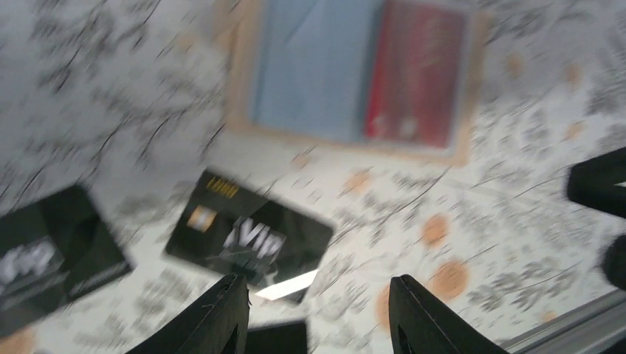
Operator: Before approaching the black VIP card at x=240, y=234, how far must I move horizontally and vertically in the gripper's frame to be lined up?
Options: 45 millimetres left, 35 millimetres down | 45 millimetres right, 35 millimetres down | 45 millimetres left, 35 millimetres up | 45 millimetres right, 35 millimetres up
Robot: 45 millimetres left, 35 millimetres down
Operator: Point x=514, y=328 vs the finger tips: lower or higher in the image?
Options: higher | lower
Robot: lower
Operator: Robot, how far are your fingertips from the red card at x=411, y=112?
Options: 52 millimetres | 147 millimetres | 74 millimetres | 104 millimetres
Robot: 147 millimetres
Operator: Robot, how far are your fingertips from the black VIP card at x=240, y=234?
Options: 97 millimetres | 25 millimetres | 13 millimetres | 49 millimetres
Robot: 97 millimetres
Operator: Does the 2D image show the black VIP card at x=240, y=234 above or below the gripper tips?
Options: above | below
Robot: above
